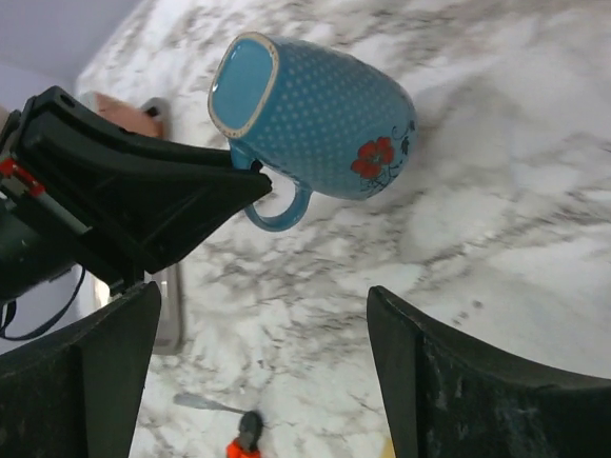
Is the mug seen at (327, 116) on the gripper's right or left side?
right

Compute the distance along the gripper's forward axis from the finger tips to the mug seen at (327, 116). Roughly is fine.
approx. 4 in

